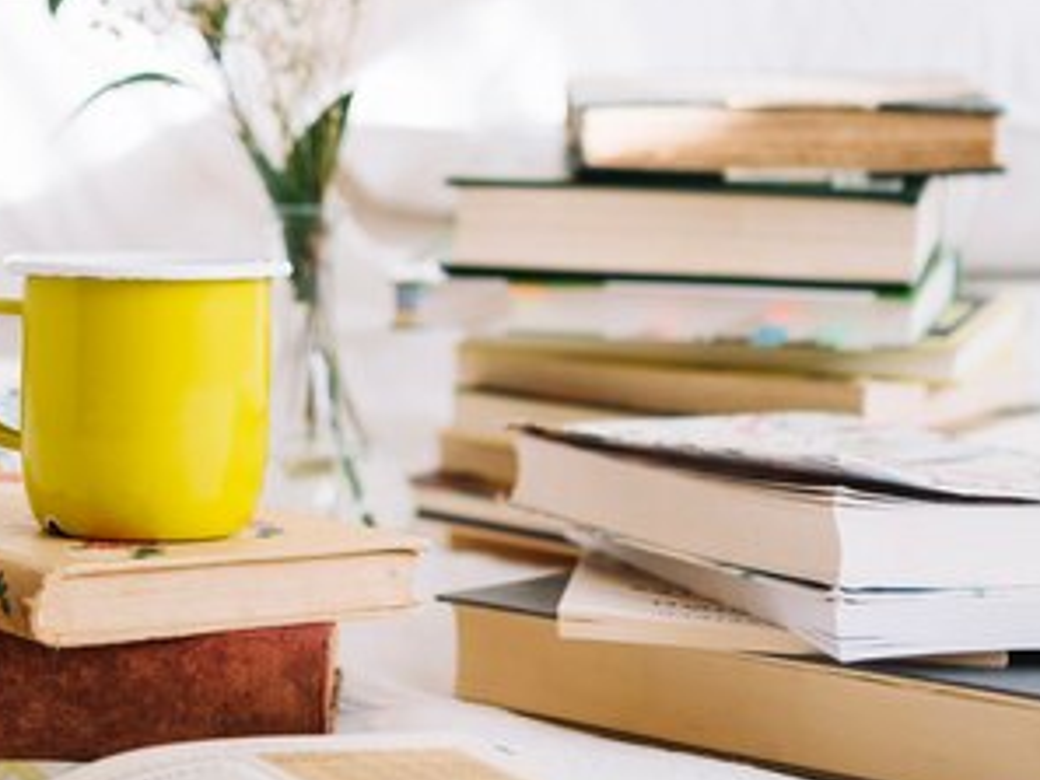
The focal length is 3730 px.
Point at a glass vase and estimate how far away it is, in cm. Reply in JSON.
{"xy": [313, 383], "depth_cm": 141.2}
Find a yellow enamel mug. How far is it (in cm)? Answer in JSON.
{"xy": [131, 393], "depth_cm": 109.9}
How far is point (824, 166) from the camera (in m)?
1.43
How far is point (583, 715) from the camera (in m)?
1.15
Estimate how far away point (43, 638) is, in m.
1.03
